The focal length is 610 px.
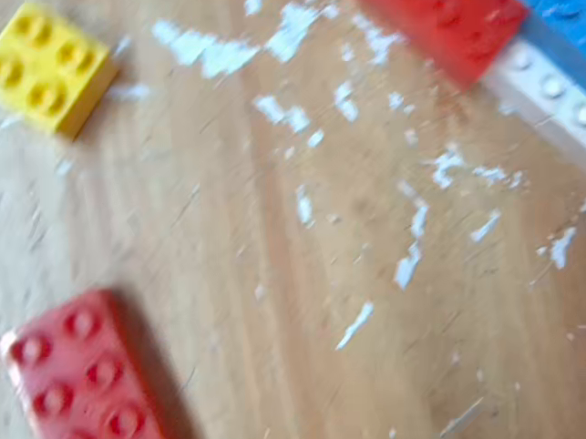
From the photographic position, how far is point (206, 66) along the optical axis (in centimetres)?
23.9

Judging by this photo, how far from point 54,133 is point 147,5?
0.059m

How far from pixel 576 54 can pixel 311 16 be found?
0.105 m

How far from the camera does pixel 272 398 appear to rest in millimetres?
232

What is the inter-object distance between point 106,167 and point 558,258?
7.02 inches

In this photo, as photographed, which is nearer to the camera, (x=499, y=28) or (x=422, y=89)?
(x=499, y=28)

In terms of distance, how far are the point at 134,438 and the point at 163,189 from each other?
0.079 m

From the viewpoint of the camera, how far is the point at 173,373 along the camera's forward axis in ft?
0.760

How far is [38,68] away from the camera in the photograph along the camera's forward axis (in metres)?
0.217

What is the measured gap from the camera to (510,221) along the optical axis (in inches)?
9.44

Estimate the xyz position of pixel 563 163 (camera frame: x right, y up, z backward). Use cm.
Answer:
(11.4, 2.2, -24.3)

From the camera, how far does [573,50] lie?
8.35 inches

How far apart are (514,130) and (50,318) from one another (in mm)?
183

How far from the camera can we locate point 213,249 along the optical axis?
0.771 feet

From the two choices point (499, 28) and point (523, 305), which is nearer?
point (499, 28)

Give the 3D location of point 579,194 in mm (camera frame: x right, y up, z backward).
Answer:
(120, 10, -242)

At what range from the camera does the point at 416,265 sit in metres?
0.237

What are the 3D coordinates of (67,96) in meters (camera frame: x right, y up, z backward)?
(-0.073, 0.040, -0.217)

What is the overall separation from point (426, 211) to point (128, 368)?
0.387ft

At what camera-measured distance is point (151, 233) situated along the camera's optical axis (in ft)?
0.770
